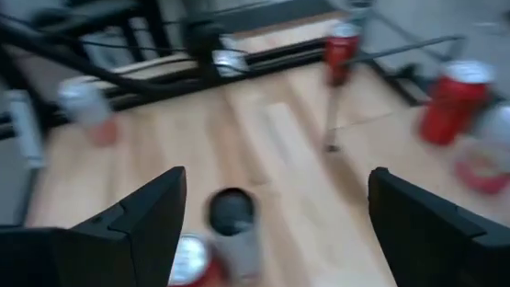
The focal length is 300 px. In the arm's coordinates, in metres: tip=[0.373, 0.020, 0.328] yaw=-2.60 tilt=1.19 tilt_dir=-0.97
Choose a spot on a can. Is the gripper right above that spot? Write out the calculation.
Can: at (459, 94)
Where the gripper would land: below the image
Error right in the image ≈ 0.247 m
Error up in the image ≈ 0.260 m
Image right, in the arm's axes = (cos(yaw), sin(yaw)) = (cos(-2.60), sin(-2.60)) = (-0.857, -0.516)
Image up, in the arm's axes = (-sin(yaw), cos(yaw)) = (0.516, -0.857)
Move = error right × image right + error up × image up = 0.247 × (-0.857, -0.516) + 0.260 × (0.516, -0.857) = (-0.078, -0.350) m
New position = tip + move = (0.373, 0.020) + (-0.078, -0.350) = (0.295, -0.330) m
Distance to move = √((-0.078)² + (-0.350)²) = 0.359 m
Lined up (within 0.02 m)? 0.359 ≥ 0.02, so no
